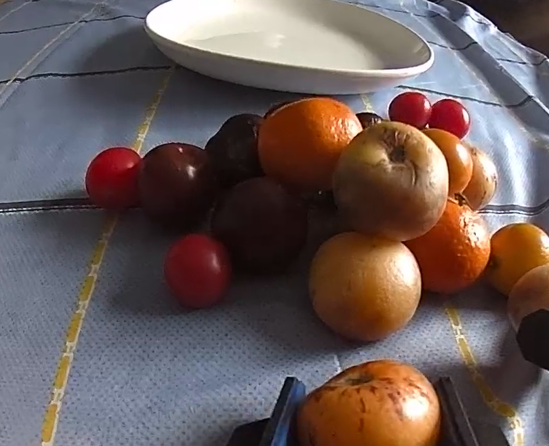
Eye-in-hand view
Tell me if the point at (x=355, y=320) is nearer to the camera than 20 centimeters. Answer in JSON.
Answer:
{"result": true}
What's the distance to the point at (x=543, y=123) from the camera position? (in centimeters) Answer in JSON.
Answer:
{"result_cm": 33.3}
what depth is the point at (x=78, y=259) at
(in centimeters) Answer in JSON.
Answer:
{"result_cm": 17.4}
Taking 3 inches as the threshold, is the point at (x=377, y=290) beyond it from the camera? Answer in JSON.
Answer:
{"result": true}
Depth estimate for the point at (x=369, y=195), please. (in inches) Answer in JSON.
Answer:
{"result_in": 5.6}
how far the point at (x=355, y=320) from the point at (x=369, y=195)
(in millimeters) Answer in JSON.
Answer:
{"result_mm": 44}
